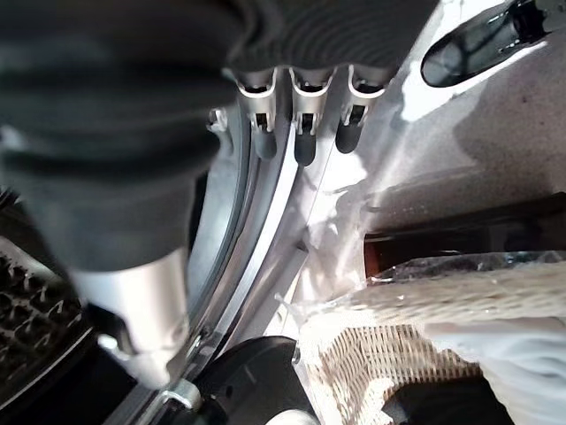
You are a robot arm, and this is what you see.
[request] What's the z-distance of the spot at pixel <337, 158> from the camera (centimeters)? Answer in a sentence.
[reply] The spot at pixel <337, 158> appears at a camera distance of 62.3 cm.
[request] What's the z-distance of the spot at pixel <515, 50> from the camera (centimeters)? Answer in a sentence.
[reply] The spot at pixel <515, 50> appears at a camera distance of 41.2 cm.
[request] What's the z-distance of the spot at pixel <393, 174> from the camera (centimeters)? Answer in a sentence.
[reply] The spot at pixel <393, 174> appears at a camera distance of 58.8 cm.
